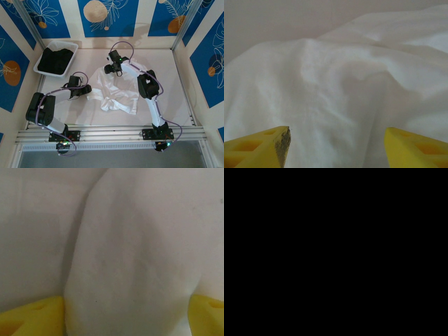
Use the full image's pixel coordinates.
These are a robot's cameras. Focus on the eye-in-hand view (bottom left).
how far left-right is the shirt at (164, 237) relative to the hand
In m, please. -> right by 0.02 meters
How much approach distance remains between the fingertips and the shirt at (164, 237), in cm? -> 2 centimeters
